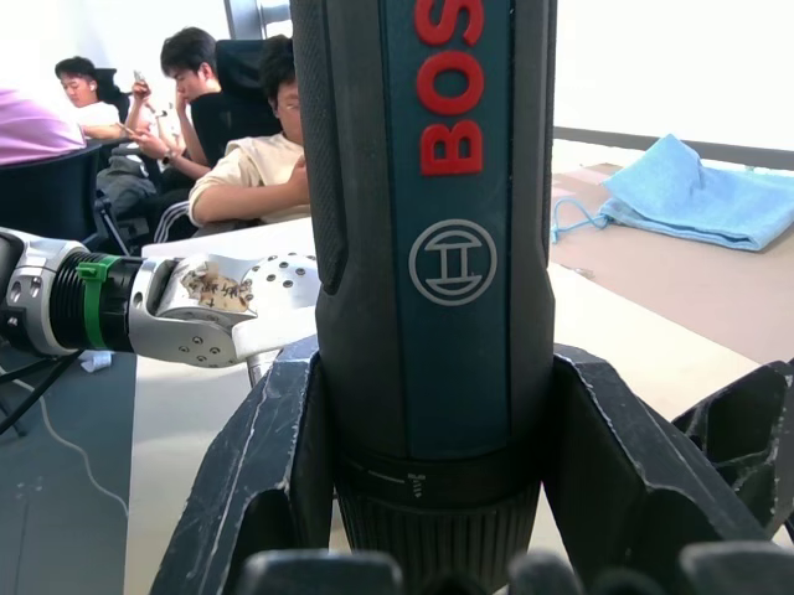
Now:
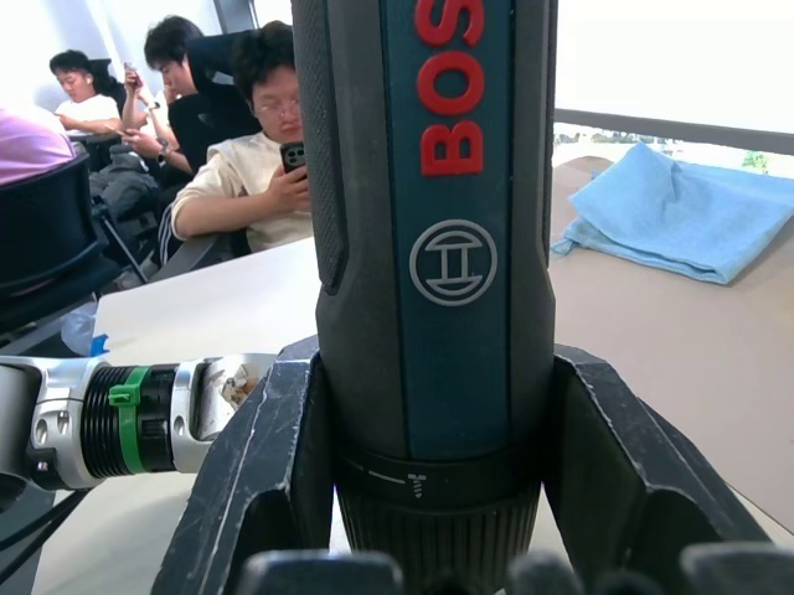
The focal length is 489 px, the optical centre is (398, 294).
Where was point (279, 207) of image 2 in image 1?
[300, 197]
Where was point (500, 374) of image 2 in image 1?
on the gripper
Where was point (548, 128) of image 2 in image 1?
on the gripper
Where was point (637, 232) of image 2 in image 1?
[669, 211]
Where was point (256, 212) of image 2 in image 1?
[275, 201]
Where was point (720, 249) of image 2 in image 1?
[748, 225]
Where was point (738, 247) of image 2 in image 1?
[766, 222]
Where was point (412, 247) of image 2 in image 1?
moved
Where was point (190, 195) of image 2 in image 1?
[210, 182]
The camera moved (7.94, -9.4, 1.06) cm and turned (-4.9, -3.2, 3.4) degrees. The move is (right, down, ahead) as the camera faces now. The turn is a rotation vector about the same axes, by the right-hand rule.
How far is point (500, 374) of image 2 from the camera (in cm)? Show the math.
In image 1: it moves with the camera, so can't triangulate
Estimated depth ≈ 6.9 cm
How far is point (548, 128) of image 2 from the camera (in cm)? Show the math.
In image 1: it moves with the camera, so can't triangulate
Estimated depth ≈ 6.5 cm
